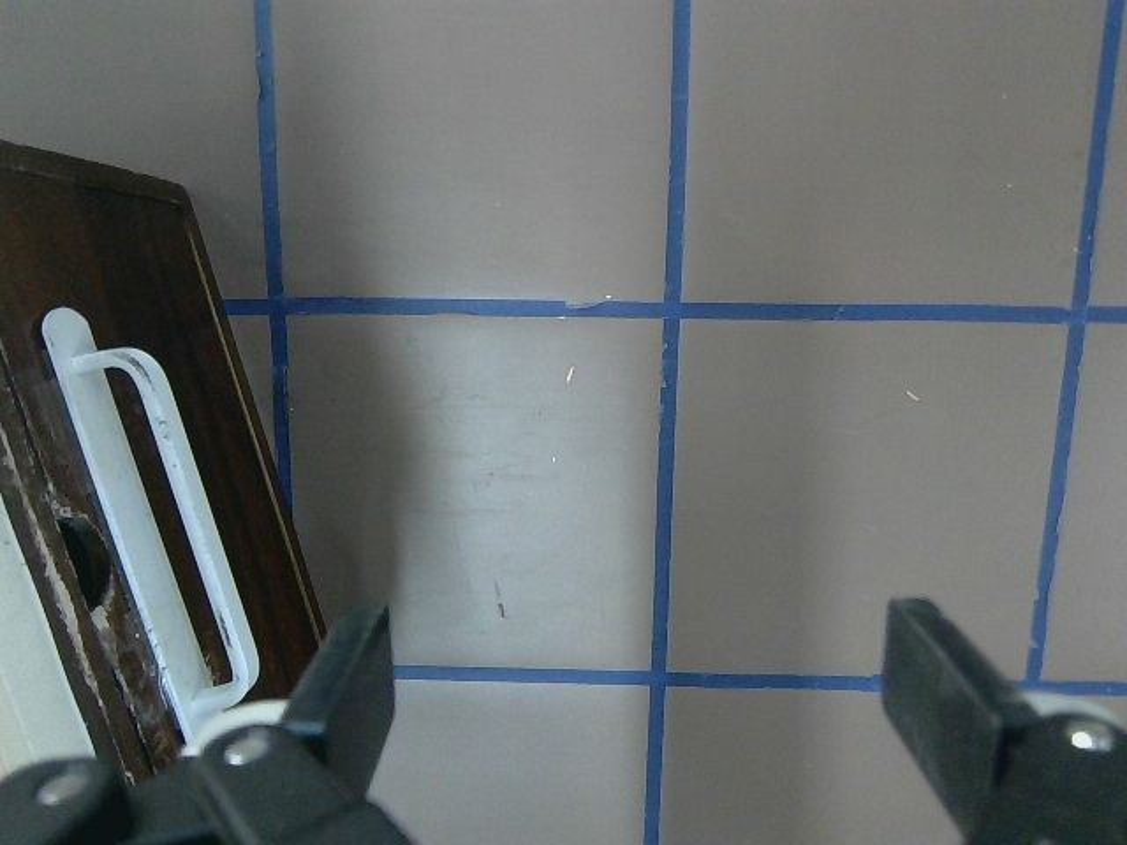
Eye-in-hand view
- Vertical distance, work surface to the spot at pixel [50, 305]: 15 centimetres
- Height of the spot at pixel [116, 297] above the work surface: 10 centimetres
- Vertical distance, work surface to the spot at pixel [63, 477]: 18 centimetres
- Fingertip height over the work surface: 34 centimetres
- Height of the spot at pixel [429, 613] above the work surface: 0 centimetres
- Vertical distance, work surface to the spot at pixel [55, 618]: 22 centimetres
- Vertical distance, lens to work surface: 49 centimetres
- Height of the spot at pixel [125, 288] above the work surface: 9 centimetres
